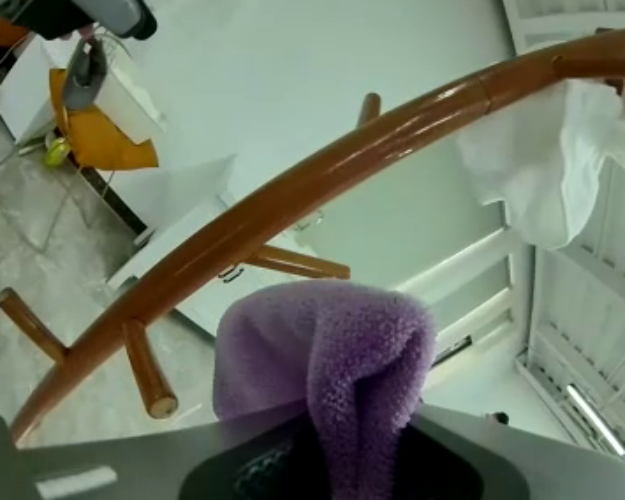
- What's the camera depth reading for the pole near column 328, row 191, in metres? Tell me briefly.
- About 0.17m.
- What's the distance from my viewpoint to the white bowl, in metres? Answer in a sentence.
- I can't find the white bowl in this picture.
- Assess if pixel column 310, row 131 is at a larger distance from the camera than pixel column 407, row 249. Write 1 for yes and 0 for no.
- 0
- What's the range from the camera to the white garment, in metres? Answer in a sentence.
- The camera is 0.15m from the white garment.
